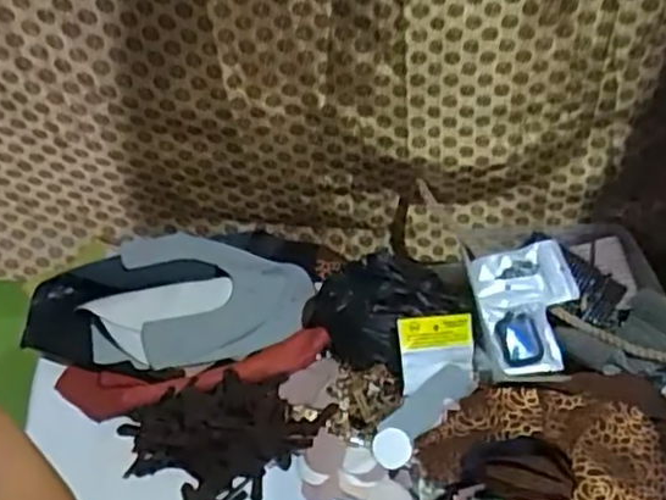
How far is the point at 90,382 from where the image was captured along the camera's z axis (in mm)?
724

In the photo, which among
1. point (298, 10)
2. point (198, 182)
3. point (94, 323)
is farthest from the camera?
point (198, 182)

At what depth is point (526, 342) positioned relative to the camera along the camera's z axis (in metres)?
0.752

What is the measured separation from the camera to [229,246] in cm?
85.3

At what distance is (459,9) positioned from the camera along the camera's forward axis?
660 millimetres

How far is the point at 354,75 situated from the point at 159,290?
0.991 ft

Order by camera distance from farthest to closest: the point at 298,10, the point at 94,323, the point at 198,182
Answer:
the point at 198,182, the point at 94,323, the point at 298,10

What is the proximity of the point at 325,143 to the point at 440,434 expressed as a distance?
1.033ft

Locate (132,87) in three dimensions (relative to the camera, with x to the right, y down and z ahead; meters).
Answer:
(-0.195, -0.158, 0.698)

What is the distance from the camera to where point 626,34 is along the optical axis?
0.692 m

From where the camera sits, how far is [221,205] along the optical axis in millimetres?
856

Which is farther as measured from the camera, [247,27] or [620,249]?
[620,249]

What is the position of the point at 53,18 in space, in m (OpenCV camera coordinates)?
(-0.255, -0.211, 0.649)

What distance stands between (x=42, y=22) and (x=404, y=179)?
1.342 ft

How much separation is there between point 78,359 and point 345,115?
14.32 inches

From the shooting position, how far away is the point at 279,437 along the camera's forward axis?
68.9 cm

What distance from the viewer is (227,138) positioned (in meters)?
0.757

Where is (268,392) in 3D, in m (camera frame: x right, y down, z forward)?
(-0.062, 0.135, 0.709)

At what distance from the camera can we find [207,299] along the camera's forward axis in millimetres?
773

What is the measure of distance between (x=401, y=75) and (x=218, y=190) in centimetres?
25.4

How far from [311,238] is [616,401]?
1.306ft

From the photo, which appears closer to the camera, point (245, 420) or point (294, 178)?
point (245, 420)

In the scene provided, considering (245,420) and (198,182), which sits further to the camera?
(198,182)
